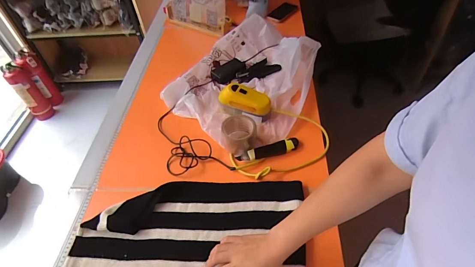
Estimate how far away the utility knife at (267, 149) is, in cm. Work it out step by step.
Opposite edges: (237, 160), (299, 142)
True size across the line of sight: about 17.0 cm
Size in pixels = sqrt((299 - 237)^2 + (160 - 142)^2) = 65 px
Focal length: about 300 px
Distance = focal length * true size / size in pixels = 300 * 17.0 / 65 = 78.5 cm
